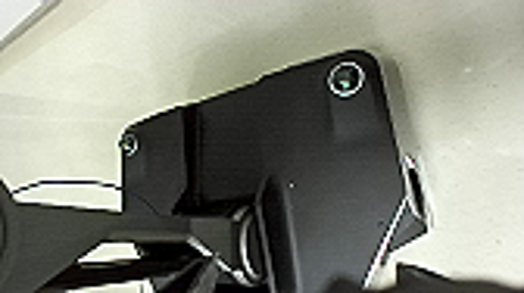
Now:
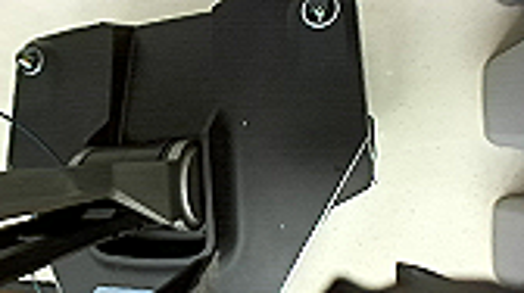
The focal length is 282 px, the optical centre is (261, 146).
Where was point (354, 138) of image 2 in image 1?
[393, 196]
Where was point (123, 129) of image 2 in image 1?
[199, 193]
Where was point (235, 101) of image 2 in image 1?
[282, 167]
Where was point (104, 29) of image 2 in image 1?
[178, 111]
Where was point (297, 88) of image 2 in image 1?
[335, 151]
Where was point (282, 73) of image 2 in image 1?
[319, 138]
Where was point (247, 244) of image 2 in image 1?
out of view
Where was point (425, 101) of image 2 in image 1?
[491, 122]
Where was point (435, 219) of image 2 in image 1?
out of view
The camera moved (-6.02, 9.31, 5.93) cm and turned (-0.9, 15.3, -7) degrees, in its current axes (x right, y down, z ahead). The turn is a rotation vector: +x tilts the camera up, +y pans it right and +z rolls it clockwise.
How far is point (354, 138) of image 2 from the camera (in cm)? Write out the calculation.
Match in image 1: (393, 196)
Lens distortion: small
Without the rotation = (393, 196) rotated by (0.9, -15.3, 7) degrees = (304, 198)
Disparity in y = 198 - 138 = 60 px
Pixels from centre = 198 - 146 = 52 px
Depth = (focal length * move down - pixels from centre * move ahead) / disparity = (282 * 9.31 - 52 * 5.93) / 60 = (2625.42 - 308.36) / 60 = 2317.06 / 60 = 38.6 cm
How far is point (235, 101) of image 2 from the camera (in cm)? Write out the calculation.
Match in image 1: (282, 167)
Lens distortion: small
Without the rotation = (282, 167) rotated by (0.9, -15.3, 7) degrees = (204, 161)
Disparity in y = 161 - 101 = 60 px
Pixels from centre = 161 - 146 = 15 px
Depth = (focal length * move down - pixels from centre * move ahead) / disparity = (282 * 9.31 - 15 * 5.93) / 60 = (2625.42 - 88.95) / 60 = 2536.47 / 60 = 42.3 cm
